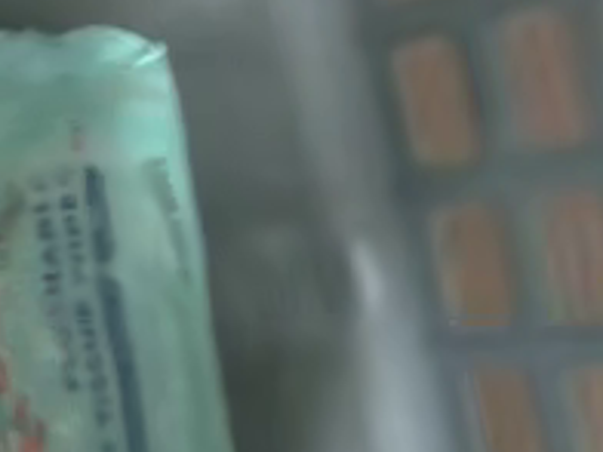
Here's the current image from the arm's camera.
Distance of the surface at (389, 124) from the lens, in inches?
9.1 in.
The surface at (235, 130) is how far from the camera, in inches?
About 8.4 in from the camera.
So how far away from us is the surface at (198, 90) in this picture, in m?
Close to 0.206 m.
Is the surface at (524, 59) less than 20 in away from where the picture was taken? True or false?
true
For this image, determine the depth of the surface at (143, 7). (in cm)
That's 19.7 cm.
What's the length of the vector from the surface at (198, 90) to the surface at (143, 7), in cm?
Best guess: 2.0 cm.
